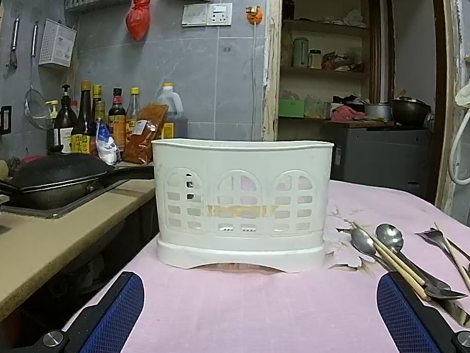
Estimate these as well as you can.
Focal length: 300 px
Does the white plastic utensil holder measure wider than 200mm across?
no
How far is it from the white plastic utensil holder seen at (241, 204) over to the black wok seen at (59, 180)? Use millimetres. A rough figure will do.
446mm
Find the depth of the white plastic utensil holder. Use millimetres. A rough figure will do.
281mm
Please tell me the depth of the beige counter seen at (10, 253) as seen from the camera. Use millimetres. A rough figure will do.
269mm
